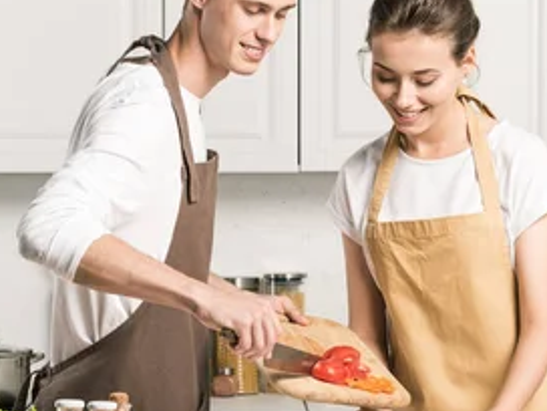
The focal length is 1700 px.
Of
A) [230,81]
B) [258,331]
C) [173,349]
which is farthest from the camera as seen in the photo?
[230,81]

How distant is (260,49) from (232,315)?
58 centimetres

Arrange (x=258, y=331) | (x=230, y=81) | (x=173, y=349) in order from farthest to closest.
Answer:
(x=230, y=81) → (x=173, y=349) → (x=258, y=331)

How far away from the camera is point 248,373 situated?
4467 millimetres

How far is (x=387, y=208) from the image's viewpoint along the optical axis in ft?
10.2

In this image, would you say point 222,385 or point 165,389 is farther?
point 222,385

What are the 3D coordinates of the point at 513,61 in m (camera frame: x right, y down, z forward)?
(0.62, -0.37, 4.41)

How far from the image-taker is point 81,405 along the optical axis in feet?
7.94

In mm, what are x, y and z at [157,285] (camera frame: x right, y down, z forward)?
(-174, 120, 2552)

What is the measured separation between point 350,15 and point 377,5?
151 centimetres

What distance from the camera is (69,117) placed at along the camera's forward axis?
4391 millimetres

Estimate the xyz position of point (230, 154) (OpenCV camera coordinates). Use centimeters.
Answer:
(-11, -13, 441)

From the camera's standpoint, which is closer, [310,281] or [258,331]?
[258,331]

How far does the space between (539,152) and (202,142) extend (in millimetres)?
607

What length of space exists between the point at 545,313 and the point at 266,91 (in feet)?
5.23

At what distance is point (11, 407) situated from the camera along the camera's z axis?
431cm

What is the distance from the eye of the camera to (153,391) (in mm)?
3001

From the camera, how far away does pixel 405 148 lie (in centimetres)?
311

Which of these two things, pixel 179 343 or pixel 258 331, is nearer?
pixel 258 331

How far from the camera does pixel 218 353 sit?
4.50 m

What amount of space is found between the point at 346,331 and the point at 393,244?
0.26 meters

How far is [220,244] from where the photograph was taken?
481cm

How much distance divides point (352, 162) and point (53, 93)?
1.42 metres
